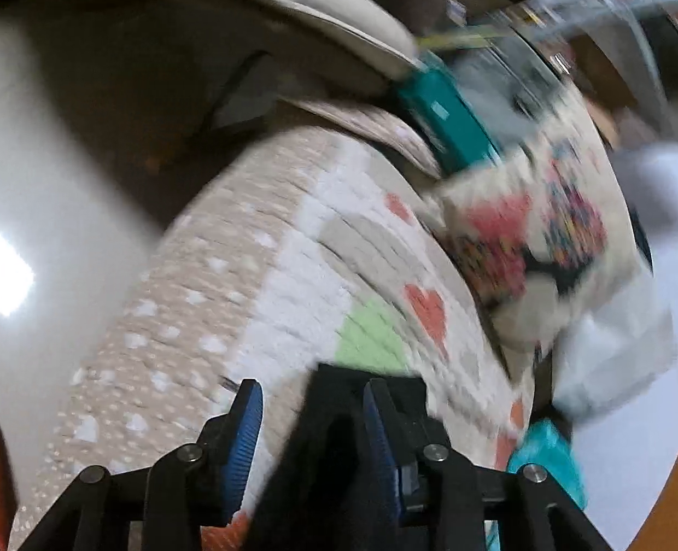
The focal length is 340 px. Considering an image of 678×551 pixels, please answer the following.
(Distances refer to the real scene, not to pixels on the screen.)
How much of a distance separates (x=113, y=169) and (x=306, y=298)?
48.2cm

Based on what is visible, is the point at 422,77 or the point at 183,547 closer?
the point at 183,547

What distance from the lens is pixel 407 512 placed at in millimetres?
59

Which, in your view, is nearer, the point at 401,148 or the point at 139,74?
the point at 401,148

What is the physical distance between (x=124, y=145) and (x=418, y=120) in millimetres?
512

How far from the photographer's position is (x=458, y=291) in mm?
444

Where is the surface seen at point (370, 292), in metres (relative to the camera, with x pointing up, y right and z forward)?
(-0.015, 0.028, 0.304)

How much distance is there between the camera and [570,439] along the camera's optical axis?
0.601m

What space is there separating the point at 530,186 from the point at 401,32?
0.257 m

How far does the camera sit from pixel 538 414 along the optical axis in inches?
25.22

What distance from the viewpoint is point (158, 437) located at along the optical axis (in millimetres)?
156

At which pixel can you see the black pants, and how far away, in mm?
(338, 506), 173 mm

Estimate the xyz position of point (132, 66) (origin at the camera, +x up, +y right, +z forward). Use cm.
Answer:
(48.2, -44.6, 54.2)

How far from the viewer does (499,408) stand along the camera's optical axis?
0.472 metres

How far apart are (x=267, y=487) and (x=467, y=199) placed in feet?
1.272

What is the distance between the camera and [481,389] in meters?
0.447

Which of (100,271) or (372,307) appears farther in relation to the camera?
(100,271)

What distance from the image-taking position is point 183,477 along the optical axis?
59 millimetres
